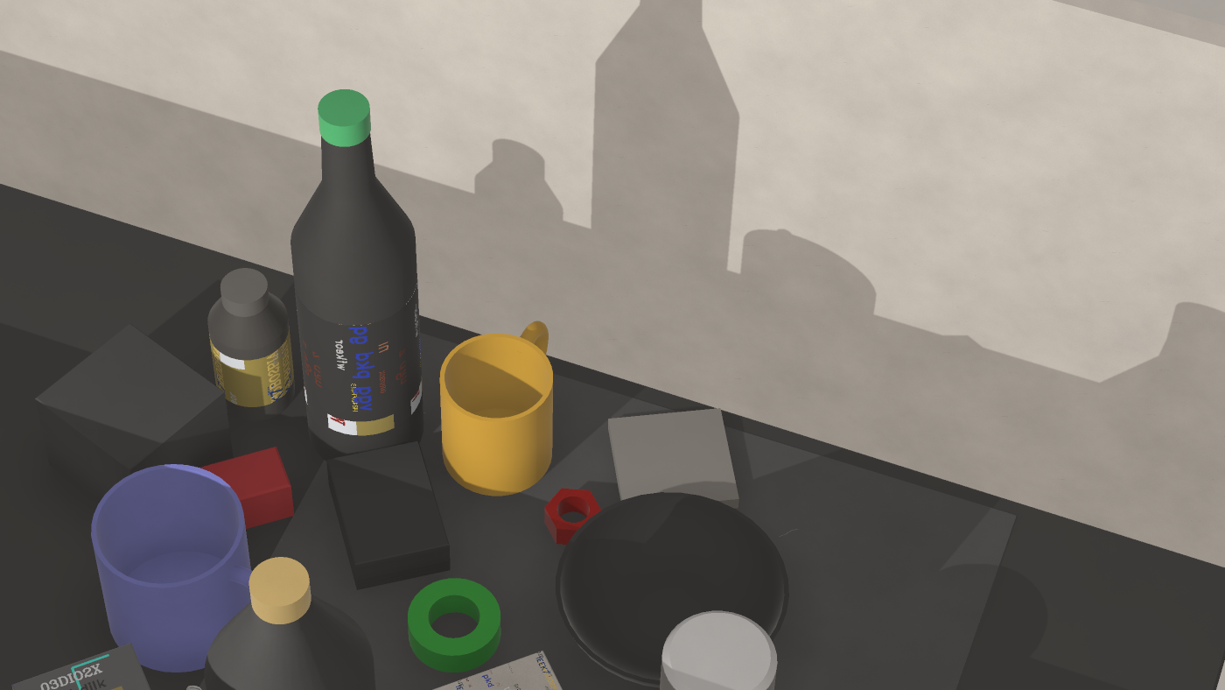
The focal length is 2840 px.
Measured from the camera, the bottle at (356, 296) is 1.71m away.
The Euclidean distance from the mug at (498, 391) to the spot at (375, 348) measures 0.14m.
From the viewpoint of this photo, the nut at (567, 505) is 1.83m away.
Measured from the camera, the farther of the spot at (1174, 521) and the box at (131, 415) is the spot at (1174, 521).
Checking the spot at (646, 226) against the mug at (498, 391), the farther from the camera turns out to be the spot at (646, 226).
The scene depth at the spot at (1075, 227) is 2.01m.
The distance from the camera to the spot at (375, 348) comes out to 1.76m.
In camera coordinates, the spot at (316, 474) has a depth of 1.85m.
